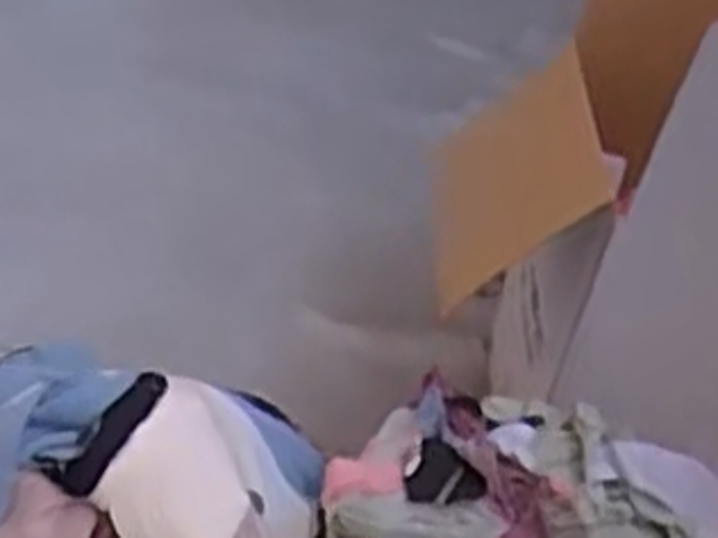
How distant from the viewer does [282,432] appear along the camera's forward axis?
3.417 feet

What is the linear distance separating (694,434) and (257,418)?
421 mm

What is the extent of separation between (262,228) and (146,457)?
67.7 centimetres

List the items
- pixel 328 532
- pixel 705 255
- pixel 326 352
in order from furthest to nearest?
pixel 326 352
pixel 705 255
pixel 328 532

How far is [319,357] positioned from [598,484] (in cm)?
52.4

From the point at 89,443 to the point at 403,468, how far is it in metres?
0.212

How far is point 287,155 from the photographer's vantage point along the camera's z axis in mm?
1657

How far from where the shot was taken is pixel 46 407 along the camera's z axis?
0.945 meters

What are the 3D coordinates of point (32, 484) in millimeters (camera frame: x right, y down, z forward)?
(-221, 147, 936)

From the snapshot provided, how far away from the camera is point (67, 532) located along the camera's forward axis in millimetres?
921

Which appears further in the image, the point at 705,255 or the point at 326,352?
the point at 326,352

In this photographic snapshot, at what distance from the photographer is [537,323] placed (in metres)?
1.242

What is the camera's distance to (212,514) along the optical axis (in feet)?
3.048

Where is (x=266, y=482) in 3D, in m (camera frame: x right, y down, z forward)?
(-0.064, 0.148, 0.971)

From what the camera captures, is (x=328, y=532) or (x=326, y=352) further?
(x=326, y=352)

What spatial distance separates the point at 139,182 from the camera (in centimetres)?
159.4

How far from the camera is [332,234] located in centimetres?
158.5

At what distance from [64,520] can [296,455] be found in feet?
0.593

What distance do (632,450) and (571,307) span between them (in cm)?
19.2

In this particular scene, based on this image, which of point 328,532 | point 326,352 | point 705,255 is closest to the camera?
point 328,532

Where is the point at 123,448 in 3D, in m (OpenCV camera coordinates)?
(-0.154, 0.118, 0.911)

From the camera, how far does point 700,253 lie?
1.133 metres
